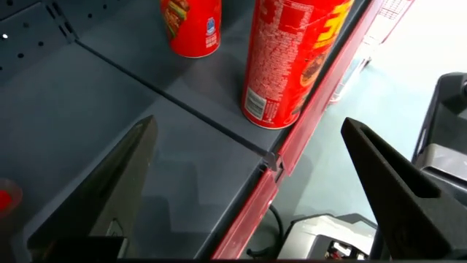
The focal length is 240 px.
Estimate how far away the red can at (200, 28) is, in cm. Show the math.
Real size ~ 6.1 cm
Edges: (166, 28), (220, 28)
Apparent size = 220 - 166 = 54 px
Depth = focal length * real size / apparent size = 240 * 6.1 / 54 = 27.1 cm
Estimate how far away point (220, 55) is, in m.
0.308
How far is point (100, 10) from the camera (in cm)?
32.0
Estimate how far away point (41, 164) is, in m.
0.228
